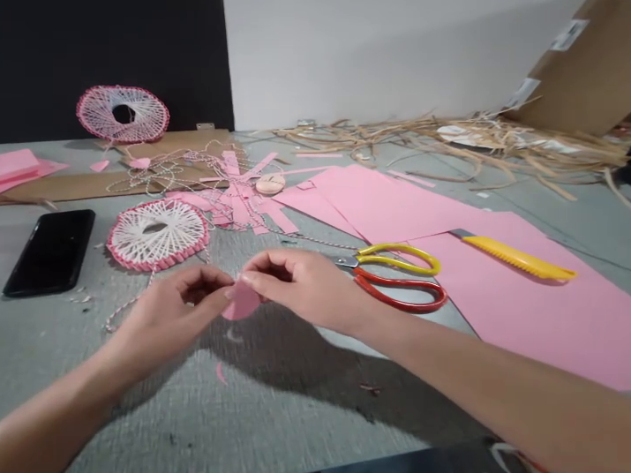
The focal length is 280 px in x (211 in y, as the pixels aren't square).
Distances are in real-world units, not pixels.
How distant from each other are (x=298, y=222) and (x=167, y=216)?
20.8 cm

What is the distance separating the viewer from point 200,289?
279 mm

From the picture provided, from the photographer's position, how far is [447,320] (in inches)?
14.06

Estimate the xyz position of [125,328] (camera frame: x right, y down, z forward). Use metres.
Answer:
(-0.143, 0.092, 0.196)

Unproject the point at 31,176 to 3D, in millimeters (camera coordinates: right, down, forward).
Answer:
(-580, -159, 459)

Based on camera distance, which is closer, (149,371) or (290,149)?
(149,371)

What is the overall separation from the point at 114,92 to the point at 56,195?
1.167ft

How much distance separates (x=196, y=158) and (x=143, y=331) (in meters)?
0.520

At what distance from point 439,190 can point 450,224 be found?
0.436ft

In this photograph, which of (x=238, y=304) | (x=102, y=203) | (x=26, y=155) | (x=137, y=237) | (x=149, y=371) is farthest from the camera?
(x=26, y=155)

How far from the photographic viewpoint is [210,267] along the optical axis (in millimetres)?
257

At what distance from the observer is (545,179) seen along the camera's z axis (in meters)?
0.659

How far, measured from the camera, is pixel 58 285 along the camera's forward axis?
29.9cm

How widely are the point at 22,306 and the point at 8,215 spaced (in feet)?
0.843

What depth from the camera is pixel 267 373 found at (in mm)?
277

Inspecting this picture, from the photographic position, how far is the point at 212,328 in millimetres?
302

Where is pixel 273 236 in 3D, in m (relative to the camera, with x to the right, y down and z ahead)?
(-0.065, 0.000, 0.419)

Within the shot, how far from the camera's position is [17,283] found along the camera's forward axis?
0.289 metres

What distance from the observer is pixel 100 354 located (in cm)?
18.5

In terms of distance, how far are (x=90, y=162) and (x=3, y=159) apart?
0.724ft

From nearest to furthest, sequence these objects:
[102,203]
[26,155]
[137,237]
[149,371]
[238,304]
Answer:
[149,371] < [238,304] < [137,237] < [102,203] < [26,155]

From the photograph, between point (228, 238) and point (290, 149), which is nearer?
point (228, 238)

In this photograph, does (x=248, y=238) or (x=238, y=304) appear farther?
(x=248, y=238)
